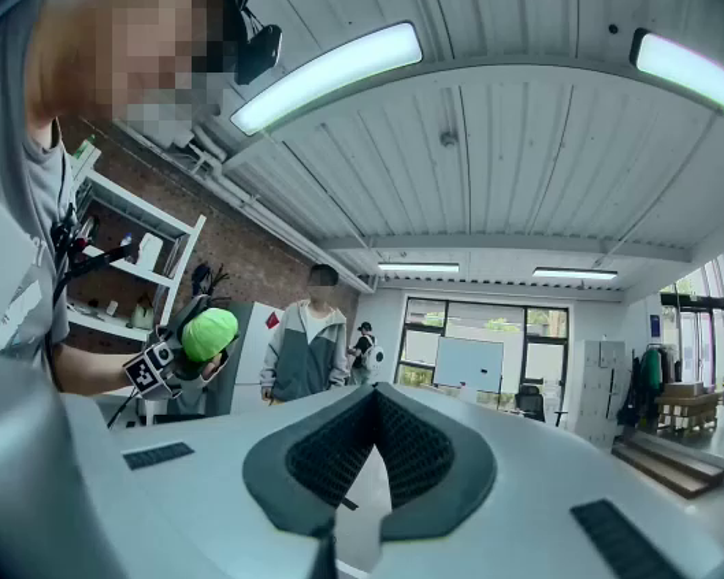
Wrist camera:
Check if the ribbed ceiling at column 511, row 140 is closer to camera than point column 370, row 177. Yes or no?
Yes

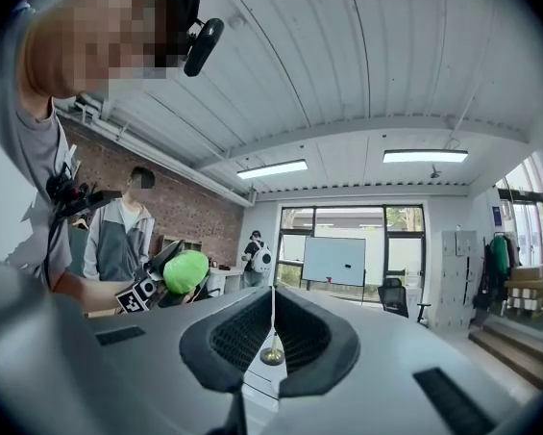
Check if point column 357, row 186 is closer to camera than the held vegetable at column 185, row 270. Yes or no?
No

